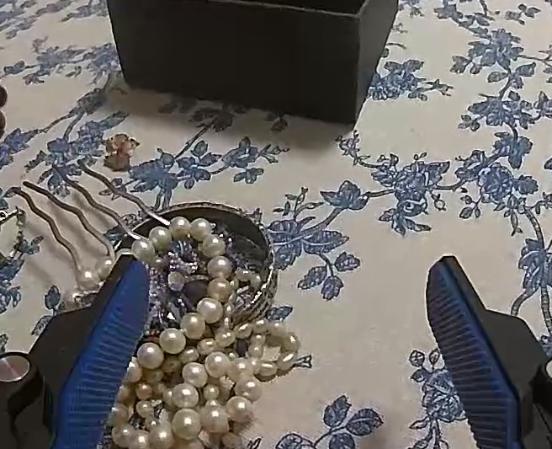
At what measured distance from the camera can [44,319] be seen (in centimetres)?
17.3

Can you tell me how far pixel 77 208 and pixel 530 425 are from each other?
0.625 feet

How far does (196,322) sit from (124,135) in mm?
119

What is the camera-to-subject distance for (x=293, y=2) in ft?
1.052

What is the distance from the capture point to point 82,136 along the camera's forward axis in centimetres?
24.2

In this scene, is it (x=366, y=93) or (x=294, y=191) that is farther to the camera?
(x=366, y=93)

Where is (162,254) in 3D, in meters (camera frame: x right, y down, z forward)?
(-0.037, 0.011, 0.169)

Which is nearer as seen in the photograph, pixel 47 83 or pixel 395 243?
pixel 395 243

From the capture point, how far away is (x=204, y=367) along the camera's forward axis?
15.0 cm

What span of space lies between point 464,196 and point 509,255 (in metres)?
0.033

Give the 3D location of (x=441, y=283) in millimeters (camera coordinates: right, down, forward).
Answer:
(36, 14, 110)

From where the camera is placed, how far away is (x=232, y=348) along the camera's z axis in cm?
16.1

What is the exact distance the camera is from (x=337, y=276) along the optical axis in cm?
18.3

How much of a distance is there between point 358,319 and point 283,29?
0.123 metres

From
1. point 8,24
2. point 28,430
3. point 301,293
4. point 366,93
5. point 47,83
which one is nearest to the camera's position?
point 28,430

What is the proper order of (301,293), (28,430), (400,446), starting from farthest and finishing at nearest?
(301,293) → (400,446) → (28,430)

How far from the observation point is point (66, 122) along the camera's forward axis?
25.1 centimetres

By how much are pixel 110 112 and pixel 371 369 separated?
0.182 meters

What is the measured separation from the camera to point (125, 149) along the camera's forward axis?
0.738 ft

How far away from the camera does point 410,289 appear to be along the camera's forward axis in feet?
0.582

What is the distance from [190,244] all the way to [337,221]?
0.194ft

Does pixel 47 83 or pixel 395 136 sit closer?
pixel 395 136

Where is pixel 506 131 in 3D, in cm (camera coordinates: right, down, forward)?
(11.0, -4.1, 22.8)
